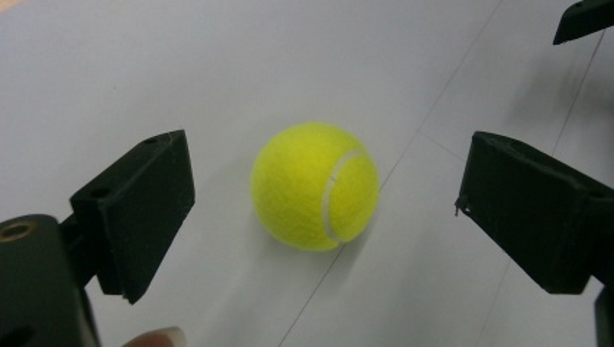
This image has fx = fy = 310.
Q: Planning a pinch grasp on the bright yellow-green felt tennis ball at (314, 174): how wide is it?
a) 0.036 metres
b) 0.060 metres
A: b) 0.060 metres
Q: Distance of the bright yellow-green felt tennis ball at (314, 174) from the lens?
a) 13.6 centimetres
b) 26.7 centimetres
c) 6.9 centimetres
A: a) 13.6 centimetres
